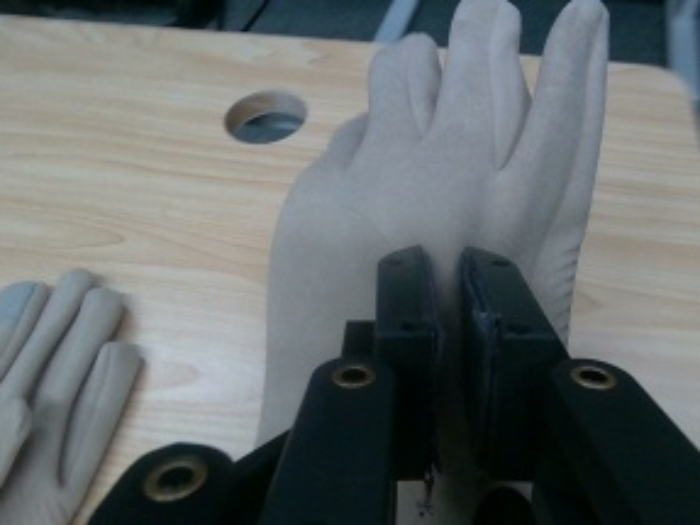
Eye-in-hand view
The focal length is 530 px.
In this photo, of pixel (x=157, y=374) and pixel (x=559, y=169), the more distant one is pixel (x=157, y=374).
The z-distance from the camera to pixel (x=525, y=518) is 74mm.
The estimated depth of pixel (x=203, y=13) from the camera is 1555mm.
The camera is separated from pixel (x=76, y=462) by 198mm.
Looking through the camera, pixel (x=503, y=101) is about 117mm away.
The range from the camera to pixel (x=132, y=115) is 333mm.
